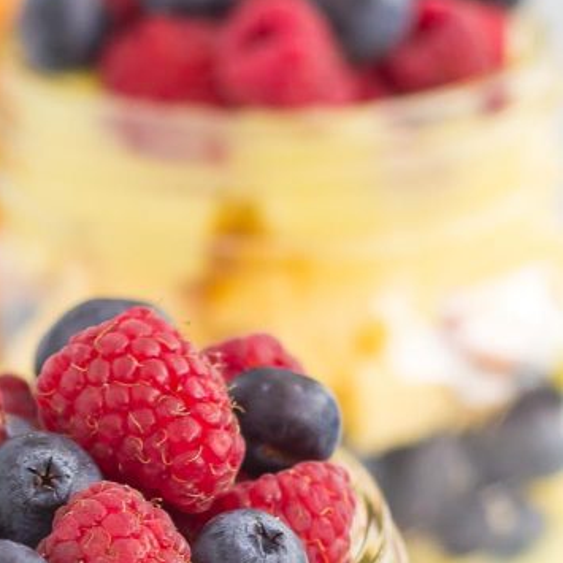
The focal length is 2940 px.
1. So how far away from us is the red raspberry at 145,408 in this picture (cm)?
Relative to the camera, the red raspberry at 145,408 sits at a depth of 34.7 cm.
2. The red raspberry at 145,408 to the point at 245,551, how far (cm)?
The actual distance between the red raspberry at 145,408 and the point at 245,551 is close to 2.1 cm.
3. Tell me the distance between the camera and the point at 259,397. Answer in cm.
Looking through the camera, the point at 259,397 is about 36.5 cm away.
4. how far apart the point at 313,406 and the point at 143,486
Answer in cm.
Straight-line distance, the point at 313,406 to the point at 143,486: 2.8 cm.
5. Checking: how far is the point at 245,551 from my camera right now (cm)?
Seen from the camera, the point at 245,551 lies at a depth of 34.0 cm.
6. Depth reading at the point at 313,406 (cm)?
The scene depth at the point at 313,406 is 36.5 cm.
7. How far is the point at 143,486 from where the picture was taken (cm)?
In camera coordinates, the point at 143,486 has a depth of 35.2 cm.
